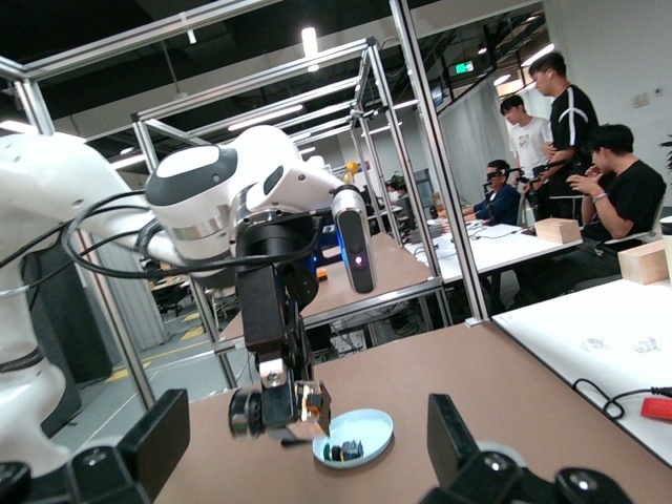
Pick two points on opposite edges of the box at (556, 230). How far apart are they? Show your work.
True size ≈ 25.6 cm
Opposite edges: (534, 228), (580, 233)
Size in pixels = √((580 - 534)² + (233 - 228)²) = 46 px
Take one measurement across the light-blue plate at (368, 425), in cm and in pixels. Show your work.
True size ≈ 18.2 cm
Opposite edges: (313, 452), (392, 426)
Size in pixels = √((392 - 313)² + (452 - 426)²) = 83 px
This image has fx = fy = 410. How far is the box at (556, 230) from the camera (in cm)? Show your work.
Depth = focal length × true size / size in pixels = 410 × 25.6 / 46 = 228.2 cm
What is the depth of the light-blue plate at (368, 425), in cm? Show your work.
Depth = focal length × true size / size in pixels = 410 × 18.2 / 83 = 89.9 cm
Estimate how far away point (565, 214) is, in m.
2.735
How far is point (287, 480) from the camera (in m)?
0.836
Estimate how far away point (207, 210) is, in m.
0.430
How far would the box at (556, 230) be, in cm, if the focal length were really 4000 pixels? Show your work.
Depth = focal length × true size / size in pixels = 4000 × 25.6 / 46 = 2226.1 cm
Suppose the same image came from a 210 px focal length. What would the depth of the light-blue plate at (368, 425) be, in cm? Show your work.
Depth = focal length × true size / size in pixels = 210 × 18.2 / 83 = 46.0 cm
